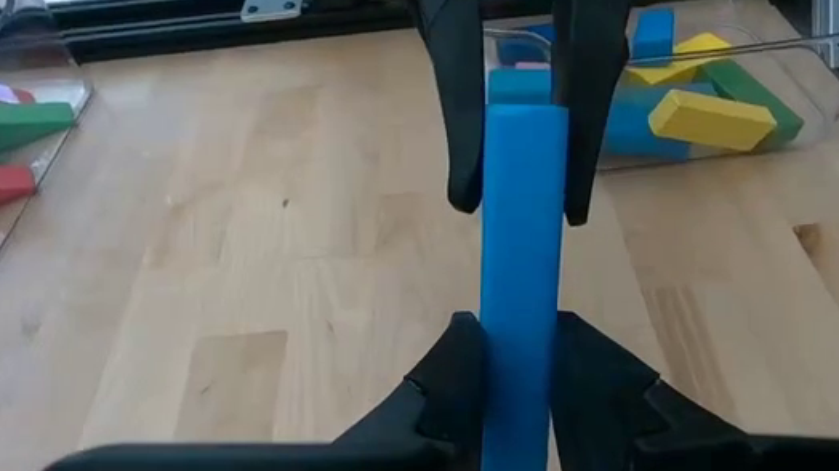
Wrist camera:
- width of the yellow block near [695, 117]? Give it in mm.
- 27 mm
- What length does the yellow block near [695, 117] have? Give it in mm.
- 72 mm
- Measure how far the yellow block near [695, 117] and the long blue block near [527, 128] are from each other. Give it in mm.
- 250 mm
